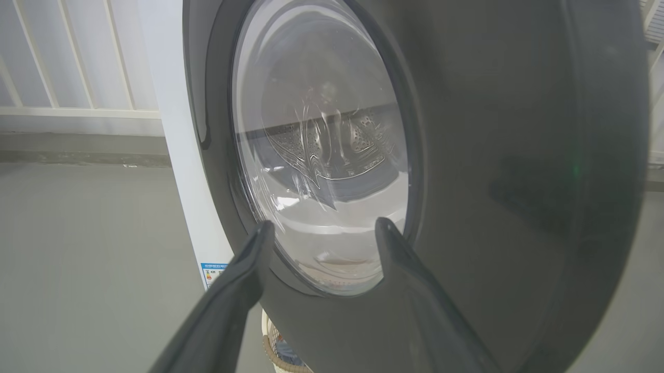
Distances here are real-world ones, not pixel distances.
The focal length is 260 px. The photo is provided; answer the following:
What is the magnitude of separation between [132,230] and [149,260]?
0.170 meters

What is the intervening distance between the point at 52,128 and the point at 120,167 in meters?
0.395

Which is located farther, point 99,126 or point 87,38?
point 99,126

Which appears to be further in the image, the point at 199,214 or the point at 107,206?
the point at 107,206

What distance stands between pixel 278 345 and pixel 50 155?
1.348m

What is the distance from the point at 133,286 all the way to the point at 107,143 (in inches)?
35.11

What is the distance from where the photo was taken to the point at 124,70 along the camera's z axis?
1012 mm

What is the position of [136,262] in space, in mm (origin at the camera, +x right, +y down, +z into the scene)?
(-531, 233, 697)

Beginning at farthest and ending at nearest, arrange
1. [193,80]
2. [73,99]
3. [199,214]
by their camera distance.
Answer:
[73,99] → [199,214] → [193,80]

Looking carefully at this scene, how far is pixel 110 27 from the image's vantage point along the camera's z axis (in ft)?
3.050

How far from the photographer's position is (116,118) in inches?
46.46

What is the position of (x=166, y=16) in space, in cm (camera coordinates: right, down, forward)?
(-21.5, -21.5, 33.3)

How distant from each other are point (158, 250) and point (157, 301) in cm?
18.7

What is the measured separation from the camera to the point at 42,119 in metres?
1.131

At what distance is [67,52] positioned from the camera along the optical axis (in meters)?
0.953

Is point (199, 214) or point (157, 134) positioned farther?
point (157, 134)

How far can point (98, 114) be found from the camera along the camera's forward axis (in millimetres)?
1098

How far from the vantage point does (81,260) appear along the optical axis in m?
0.682

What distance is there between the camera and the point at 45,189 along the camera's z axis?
95.4 centimetres

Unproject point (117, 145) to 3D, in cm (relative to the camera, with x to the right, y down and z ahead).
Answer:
(-98.8, -15.2, 118.1)

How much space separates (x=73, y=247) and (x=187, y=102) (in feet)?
2.276

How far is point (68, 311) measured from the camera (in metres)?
0.554

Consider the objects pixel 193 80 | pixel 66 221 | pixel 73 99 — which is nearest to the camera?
pixel 193 80
